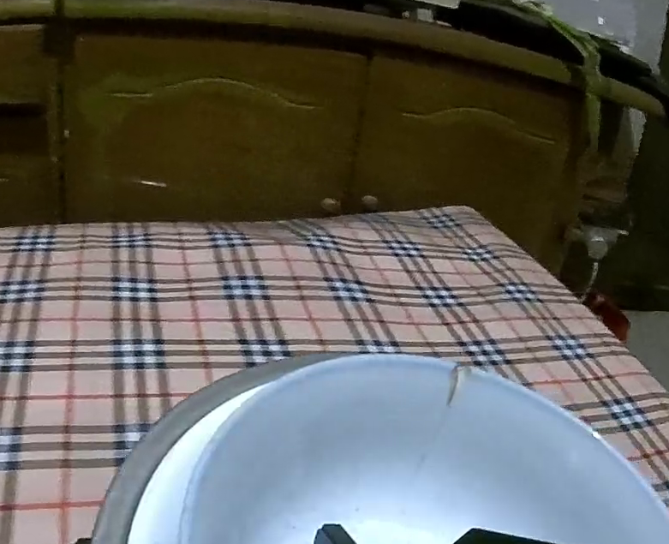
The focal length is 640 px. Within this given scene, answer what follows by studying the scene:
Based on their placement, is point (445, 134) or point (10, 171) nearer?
point (10, 171)

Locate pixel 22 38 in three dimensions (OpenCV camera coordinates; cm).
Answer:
(-34.6, -29.3, 65.7)

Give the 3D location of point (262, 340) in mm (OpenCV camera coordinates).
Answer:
(-58, 55, 512)

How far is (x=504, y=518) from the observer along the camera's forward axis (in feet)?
0.557

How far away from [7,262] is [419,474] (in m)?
0.513

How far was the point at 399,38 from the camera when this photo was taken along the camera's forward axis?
0.799m

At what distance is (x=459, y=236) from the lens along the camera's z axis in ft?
2.667

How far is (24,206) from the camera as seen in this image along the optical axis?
30.19 inches

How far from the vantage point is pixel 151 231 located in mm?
663

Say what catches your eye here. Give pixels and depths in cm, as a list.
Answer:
- chipped white bowl (429,469): 16.9 cm
- plaid tablecloth (86,332): 47.4 cm

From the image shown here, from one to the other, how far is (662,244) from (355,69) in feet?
4.709

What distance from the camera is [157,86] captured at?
2.461 ft

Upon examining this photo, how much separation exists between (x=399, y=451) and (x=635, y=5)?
5.313 ft

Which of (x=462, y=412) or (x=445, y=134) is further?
(x=445, y=134)

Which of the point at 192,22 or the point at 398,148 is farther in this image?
the point at 398,148

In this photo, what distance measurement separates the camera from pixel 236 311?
0.544m

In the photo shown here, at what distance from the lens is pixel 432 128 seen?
2.862ft

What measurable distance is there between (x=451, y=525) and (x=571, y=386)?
41.2 cm
